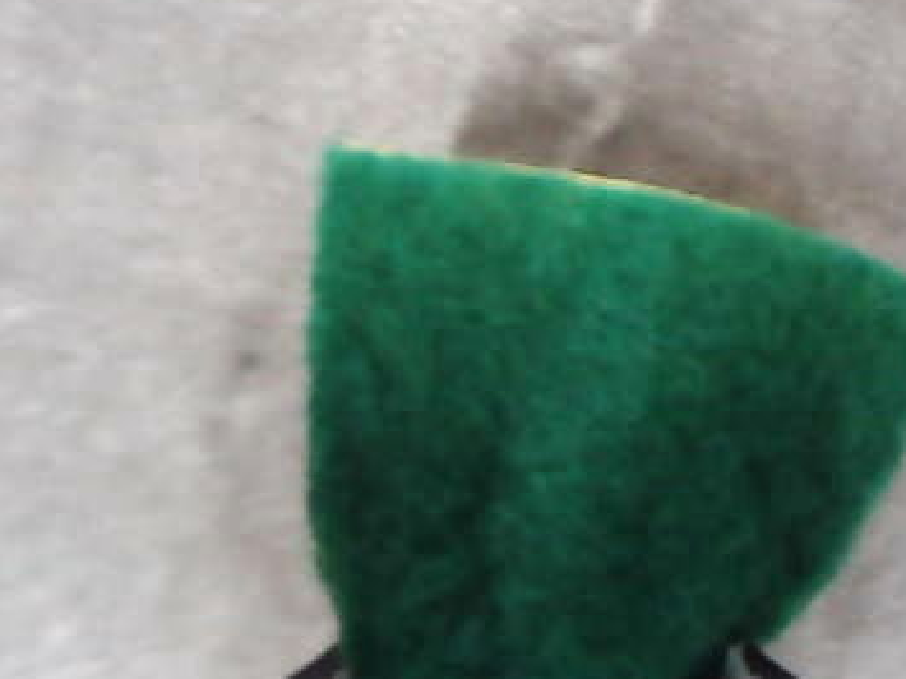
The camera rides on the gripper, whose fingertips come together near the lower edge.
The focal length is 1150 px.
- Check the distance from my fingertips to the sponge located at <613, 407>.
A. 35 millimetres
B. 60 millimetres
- A
